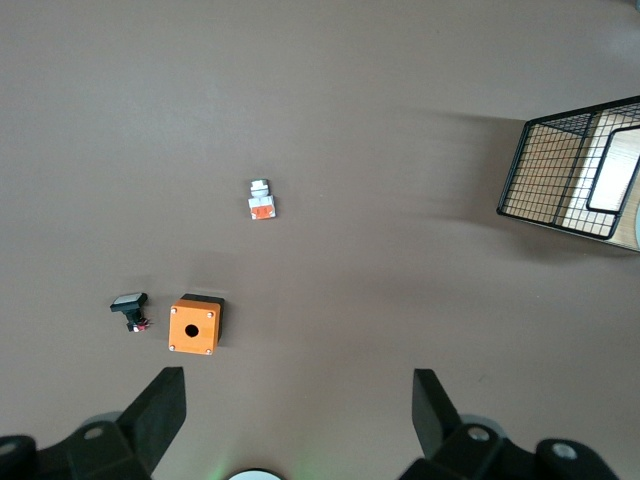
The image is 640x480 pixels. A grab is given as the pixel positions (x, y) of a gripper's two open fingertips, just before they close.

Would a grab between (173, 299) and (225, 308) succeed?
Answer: Yes

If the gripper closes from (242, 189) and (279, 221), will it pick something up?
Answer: Yes

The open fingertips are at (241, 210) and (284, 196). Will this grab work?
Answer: Yes

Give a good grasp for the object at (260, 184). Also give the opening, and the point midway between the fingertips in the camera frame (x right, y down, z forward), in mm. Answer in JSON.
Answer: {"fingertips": [[245, 202], [279, 196]], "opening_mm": 57, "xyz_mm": [-100, -74, 636]}

